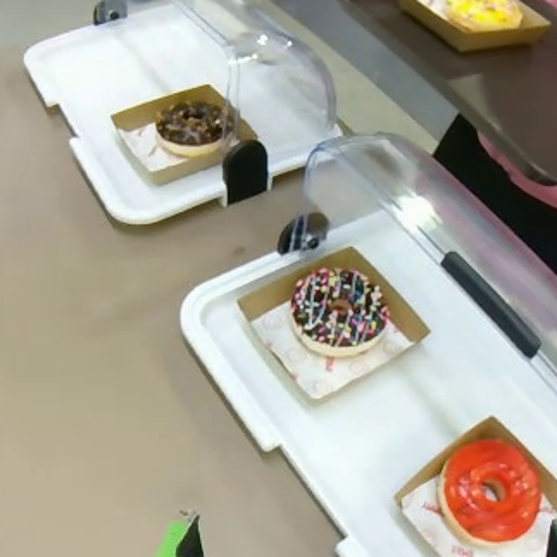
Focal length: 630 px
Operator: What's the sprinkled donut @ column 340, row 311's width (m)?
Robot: About 0.091 meters
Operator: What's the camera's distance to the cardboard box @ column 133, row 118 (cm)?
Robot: About 71.1 centimeters
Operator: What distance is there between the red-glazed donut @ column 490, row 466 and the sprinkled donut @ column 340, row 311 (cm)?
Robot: About 20.0 centimeters
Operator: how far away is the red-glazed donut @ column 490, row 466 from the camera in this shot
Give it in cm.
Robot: About 52.5 centimeters
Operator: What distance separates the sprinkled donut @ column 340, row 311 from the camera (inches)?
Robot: About 23.1 inches
